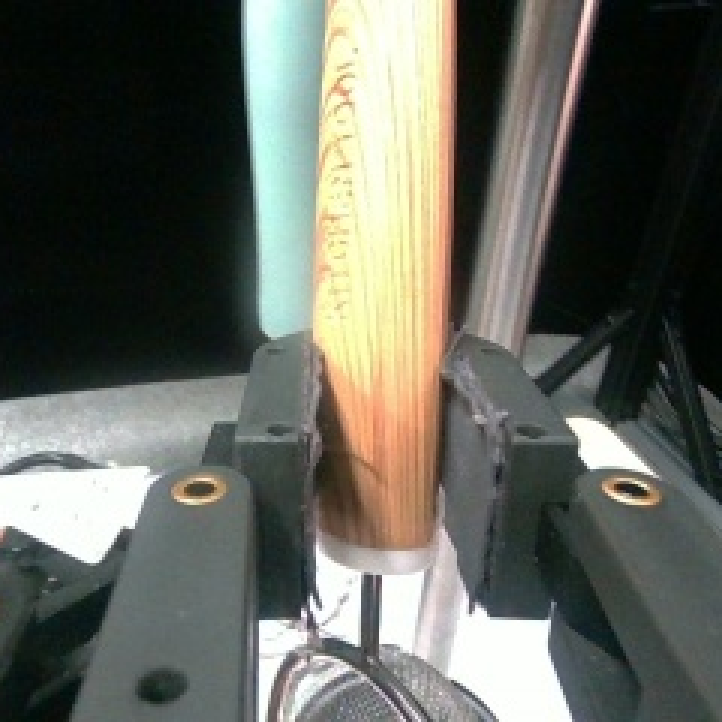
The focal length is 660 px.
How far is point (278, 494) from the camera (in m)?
0.077
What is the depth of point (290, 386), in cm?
8.8
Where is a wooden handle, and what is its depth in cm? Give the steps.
Pixel: (386, 133)
Endpoints: (314, 271), (446, 276)
Apparent size = sqrt((446 - 314)**2 + (276 - 271)**2) = 132 px
Physical size ~ 2.0 cm
Depth = focal length * physical size / apparent size = 660 * 2.0 / 132 = 10.0 cm
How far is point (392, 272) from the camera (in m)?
0.095
